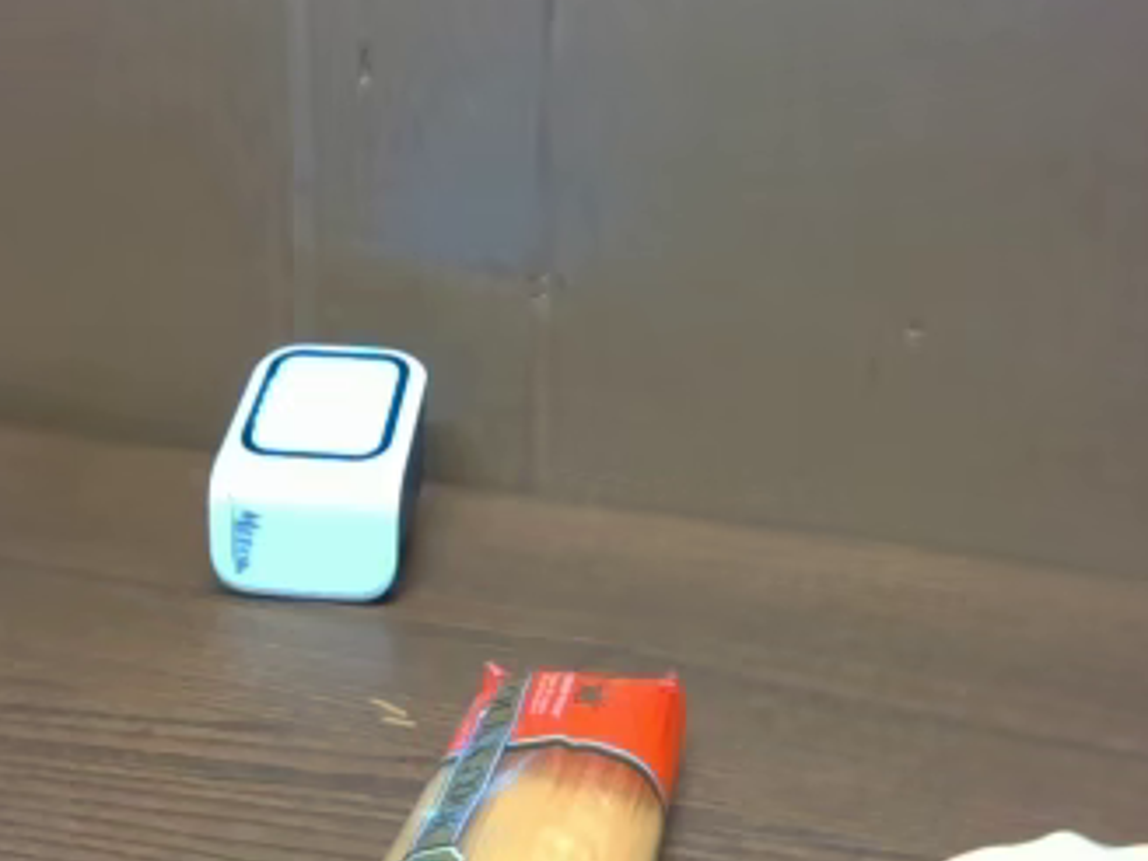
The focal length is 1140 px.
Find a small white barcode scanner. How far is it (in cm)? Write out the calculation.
Pixel: (313, 488)
Edge pixels: (216, 462), (415, 479)
Size in the image = sqrt((415 - 216)^2 + (479 - 462)^2) = 200 px
True size: about 9.4 cm
Distance from the camera = focal length * true size / size in the image = 1140 * 9.4 / 200 = 53.6 cm
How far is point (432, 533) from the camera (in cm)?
61.4
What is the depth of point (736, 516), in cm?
64.2
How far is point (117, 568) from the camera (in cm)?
56.2
